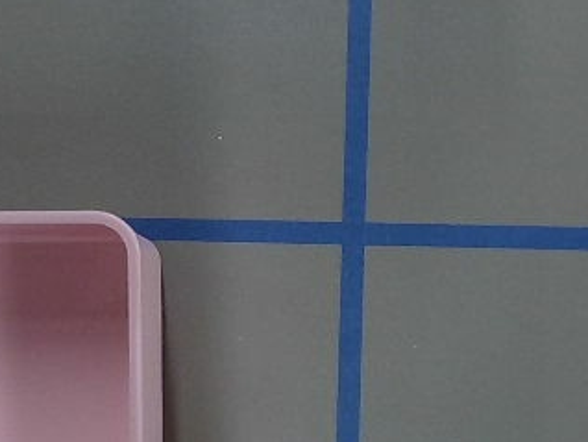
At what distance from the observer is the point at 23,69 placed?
0.384 m

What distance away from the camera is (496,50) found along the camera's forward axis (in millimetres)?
385

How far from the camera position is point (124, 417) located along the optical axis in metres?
0.381

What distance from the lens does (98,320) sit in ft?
1.252

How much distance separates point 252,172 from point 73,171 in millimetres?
82

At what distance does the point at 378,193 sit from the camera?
0.385m

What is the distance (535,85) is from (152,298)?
0.627 ft

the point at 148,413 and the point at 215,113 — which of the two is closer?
the point at 148,413

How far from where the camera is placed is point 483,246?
0.385 meters

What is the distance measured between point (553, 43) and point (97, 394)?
256 millimetres

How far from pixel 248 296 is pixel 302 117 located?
3.31 inches

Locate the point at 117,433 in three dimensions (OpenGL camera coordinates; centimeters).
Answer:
(-8.0, -9.6, -38.1)

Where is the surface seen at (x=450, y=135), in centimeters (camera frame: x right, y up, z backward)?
(6.9, 3.8, -38.5)

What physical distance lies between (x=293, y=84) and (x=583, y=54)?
12.7 centimetres

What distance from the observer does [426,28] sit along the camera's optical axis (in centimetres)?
38.5

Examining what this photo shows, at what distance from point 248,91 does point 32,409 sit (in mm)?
175

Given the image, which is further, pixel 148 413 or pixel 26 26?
pixel 26 26

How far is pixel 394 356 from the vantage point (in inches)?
15.13

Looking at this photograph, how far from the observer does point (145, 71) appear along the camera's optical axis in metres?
0.385

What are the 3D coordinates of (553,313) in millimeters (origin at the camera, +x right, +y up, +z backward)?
(113, -41, -384)
